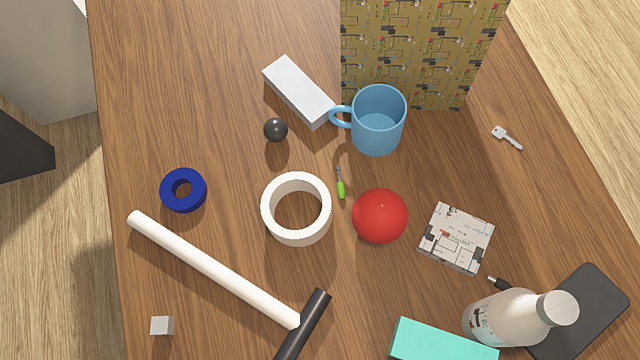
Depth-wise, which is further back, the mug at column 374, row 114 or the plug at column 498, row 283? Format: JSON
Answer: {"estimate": "mug"}
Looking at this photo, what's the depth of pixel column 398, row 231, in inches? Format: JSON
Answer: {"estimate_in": 23.5}
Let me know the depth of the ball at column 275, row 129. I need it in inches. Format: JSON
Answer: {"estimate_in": 26.9}
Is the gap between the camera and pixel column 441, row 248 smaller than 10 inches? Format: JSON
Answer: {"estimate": false}
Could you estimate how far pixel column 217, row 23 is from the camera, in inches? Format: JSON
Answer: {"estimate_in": 32.0}
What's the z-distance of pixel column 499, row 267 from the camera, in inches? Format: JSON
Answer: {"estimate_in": 24.6}
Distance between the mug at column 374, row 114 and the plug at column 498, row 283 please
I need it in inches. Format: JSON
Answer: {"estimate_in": 12.4}
